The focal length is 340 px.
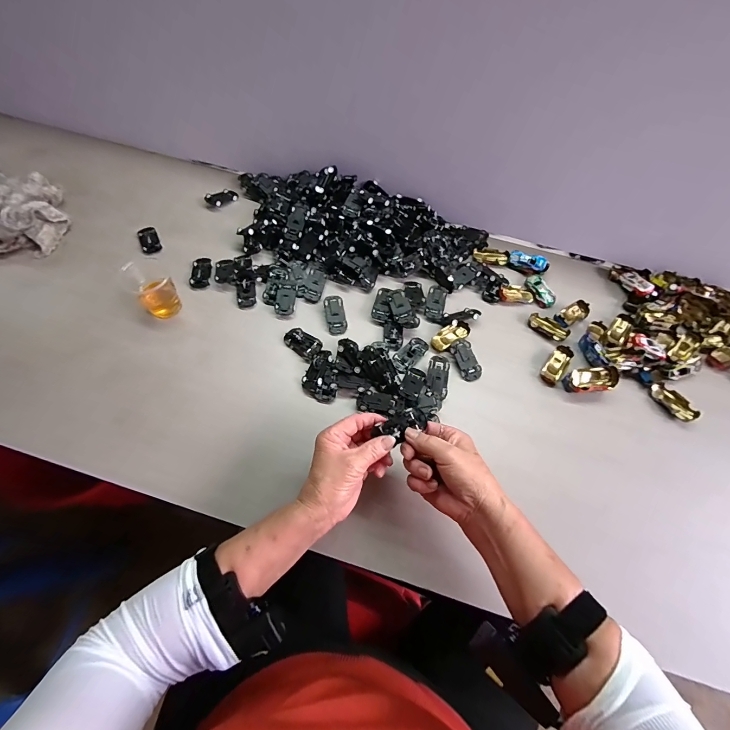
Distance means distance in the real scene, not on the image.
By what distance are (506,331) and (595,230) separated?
83.6cm

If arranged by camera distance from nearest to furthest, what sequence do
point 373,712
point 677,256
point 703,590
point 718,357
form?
point 373,712
point 703,590
point 718,357
point 677,256

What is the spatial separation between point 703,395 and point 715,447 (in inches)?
2.94

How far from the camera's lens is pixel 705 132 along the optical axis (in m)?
0.913

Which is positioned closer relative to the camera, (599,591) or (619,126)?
(599,591)

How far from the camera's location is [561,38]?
1.019 meters

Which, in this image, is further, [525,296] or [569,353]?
[525,296]

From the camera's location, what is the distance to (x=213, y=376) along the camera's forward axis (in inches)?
20.11

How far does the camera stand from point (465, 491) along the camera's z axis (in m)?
0.330

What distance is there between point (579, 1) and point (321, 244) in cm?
112.2

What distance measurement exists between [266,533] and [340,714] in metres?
0.153

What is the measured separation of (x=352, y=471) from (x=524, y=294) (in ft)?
1.450

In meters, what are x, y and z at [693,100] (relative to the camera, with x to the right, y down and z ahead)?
(0.878, -0.707, 0.915)

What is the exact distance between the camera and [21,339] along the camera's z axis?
52.0 cm

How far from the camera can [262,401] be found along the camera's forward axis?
490mm

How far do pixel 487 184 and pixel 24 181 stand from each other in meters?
1.292

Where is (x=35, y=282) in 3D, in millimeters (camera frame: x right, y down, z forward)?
(-531, -132, 551)

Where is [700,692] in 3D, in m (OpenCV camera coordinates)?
(0.875, 0.854, 0.892)

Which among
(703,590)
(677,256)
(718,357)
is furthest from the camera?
(677,256)

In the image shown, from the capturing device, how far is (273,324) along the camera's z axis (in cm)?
53.2

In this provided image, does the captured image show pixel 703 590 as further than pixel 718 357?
No

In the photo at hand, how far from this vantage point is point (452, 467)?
33.5 centimetres

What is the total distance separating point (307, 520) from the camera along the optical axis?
1.083ft
